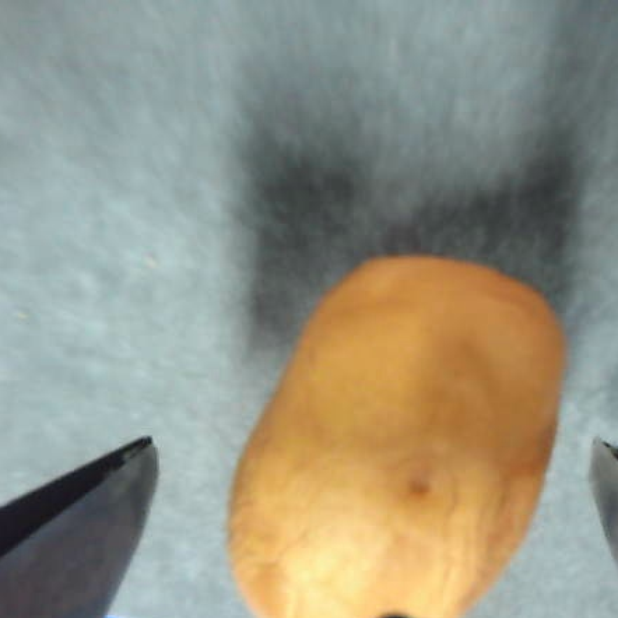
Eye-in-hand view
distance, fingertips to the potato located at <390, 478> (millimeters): 35
